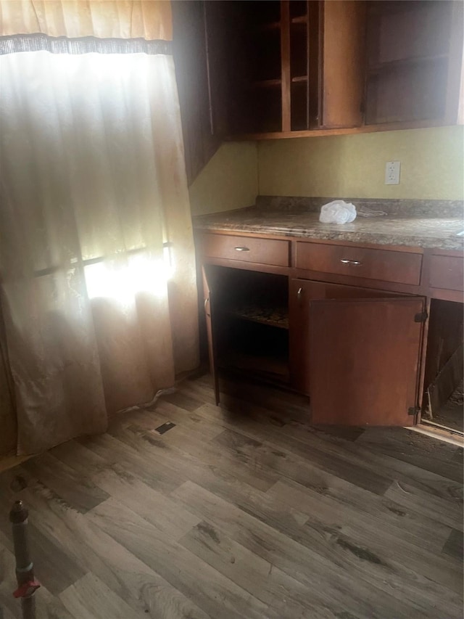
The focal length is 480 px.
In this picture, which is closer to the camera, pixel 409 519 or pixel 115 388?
pixel 409 519

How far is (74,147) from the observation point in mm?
2039

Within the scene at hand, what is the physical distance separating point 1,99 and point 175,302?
49.8 inches

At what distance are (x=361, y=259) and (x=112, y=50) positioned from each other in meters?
1.38

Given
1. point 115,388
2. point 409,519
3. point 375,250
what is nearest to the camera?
point 409,519

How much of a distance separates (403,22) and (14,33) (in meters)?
1.69

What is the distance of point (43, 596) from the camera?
147 centimetres

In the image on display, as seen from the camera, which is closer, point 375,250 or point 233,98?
point 375,250

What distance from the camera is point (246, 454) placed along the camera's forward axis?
2.09 m

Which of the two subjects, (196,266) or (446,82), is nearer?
(446,82)

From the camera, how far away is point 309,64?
2250 millimetres

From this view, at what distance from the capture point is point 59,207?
2.01 meters

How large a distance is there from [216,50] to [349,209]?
1.08m

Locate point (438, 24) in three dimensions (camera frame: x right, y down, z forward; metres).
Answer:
(0.93, -1.28, 2.16)

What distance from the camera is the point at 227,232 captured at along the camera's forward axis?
8.19ft

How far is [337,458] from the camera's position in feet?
6.70

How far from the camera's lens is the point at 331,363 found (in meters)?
2.14

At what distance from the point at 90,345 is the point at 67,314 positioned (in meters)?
0.18

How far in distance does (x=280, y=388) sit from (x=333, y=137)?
1.41m

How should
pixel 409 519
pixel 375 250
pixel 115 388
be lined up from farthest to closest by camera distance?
pixel 115 388, pixel 375 250, pixel 409 519

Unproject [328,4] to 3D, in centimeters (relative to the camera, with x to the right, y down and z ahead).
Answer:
(42, -133, 211)

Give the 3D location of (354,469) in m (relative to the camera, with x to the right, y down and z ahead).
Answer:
(0.50, 0.65, 1.97)

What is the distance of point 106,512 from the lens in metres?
1.81
